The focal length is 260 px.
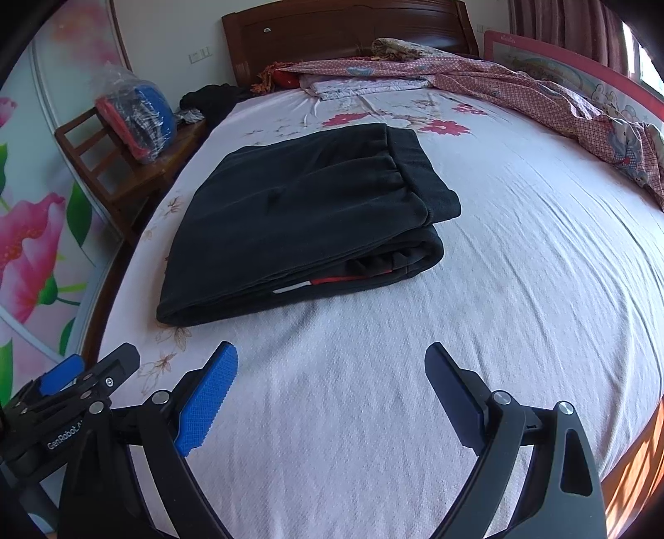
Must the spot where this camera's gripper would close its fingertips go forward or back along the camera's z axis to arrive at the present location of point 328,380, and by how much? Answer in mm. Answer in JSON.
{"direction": "forward", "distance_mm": 41}

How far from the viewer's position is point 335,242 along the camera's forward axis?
178 millimetres

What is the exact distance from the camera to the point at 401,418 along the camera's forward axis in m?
0.146

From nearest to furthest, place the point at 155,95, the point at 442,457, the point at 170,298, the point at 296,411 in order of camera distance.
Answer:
1. the point at 442,457
2. the point at 296,411
3. the point at 170,298
4. the point at 155,95

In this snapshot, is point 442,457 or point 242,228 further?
point 242,228

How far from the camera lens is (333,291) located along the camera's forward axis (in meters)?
0.211

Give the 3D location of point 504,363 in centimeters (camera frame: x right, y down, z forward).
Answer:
(12.9, 6.4, 15.2)

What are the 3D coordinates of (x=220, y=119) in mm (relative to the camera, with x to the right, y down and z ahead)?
(-570, -810, 1027)

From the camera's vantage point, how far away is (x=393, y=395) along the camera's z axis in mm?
157

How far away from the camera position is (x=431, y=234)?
0.642ft

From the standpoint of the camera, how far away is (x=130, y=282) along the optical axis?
27.3 centimetres

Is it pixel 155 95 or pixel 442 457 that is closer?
pixel 442 457

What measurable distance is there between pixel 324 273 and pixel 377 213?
6.4 cm

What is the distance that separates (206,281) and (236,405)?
9.9 centimetres

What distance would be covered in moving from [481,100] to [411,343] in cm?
86.0

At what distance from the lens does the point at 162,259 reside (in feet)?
0.943

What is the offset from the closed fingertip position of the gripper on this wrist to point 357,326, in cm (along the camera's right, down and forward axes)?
(1.8, 0.0, 6.5)

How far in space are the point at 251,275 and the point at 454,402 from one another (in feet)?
0.497

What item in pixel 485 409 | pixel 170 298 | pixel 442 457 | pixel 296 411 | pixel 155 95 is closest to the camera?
pixel 485 409

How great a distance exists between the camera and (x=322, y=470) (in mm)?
131

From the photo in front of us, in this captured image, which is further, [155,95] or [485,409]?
[155,95]

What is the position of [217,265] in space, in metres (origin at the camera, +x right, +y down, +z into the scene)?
(-0.093, -0.010, 0.191)

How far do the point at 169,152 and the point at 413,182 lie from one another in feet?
3.465

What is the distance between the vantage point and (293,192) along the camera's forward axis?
0.742ft

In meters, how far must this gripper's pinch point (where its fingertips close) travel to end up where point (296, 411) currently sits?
0.068

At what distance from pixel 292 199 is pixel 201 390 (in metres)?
0.184

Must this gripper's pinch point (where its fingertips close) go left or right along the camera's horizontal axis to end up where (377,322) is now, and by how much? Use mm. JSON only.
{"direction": "right", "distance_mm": 33}
